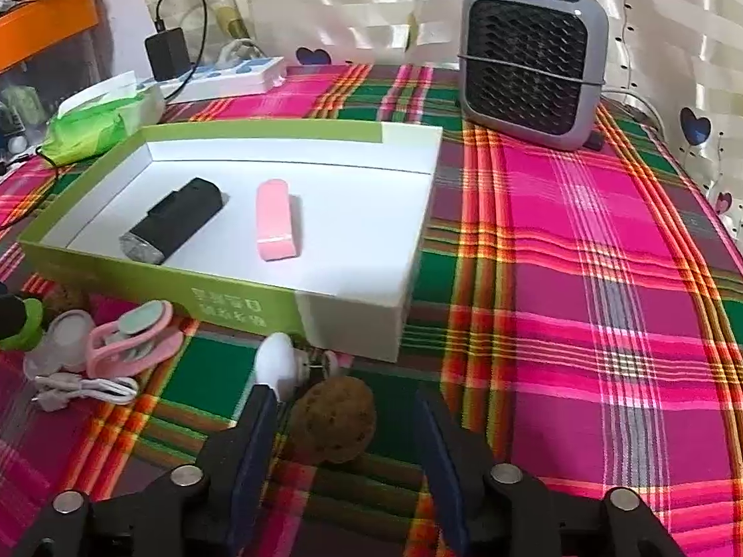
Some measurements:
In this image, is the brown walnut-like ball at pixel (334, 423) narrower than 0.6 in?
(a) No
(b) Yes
(a) No
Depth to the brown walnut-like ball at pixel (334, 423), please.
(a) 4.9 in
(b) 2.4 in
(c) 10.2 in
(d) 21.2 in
(a) 4.9 in
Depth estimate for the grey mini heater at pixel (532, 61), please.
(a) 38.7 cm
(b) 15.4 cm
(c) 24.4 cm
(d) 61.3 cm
(c) 24.4 cm
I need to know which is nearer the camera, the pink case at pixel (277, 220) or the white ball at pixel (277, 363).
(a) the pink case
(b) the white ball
(b) the white ball
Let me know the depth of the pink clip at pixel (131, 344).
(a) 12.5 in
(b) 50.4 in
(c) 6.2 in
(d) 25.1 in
(c) 6.2 in
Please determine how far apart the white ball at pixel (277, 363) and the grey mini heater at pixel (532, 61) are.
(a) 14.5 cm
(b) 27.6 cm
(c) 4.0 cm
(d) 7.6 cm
(b) 27.6 cm
